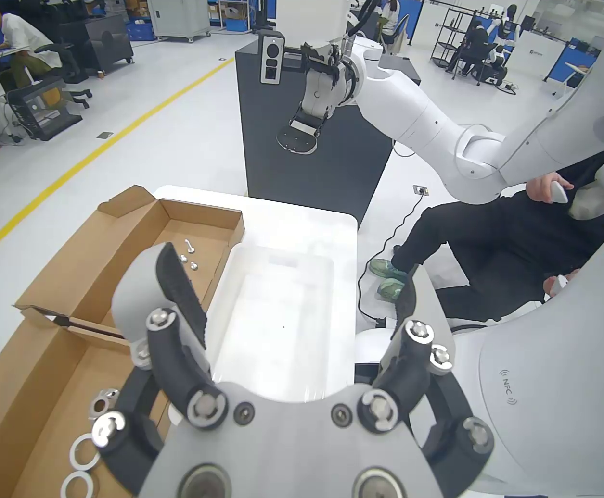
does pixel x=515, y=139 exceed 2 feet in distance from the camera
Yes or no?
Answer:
no
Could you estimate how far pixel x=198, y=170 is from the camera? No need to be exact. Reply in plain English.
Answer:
Approximately 6 feet.
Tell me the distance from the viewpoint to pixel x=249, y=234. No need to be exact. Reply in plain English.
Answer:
2 feet, roughly.
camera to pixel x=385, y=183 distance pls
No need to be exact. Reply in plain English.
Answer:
It's 7 feet away.
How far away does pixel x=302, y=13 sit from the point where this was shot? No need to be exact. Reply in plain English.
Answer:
The camera is 3 feet from pixel x=302, y=13.
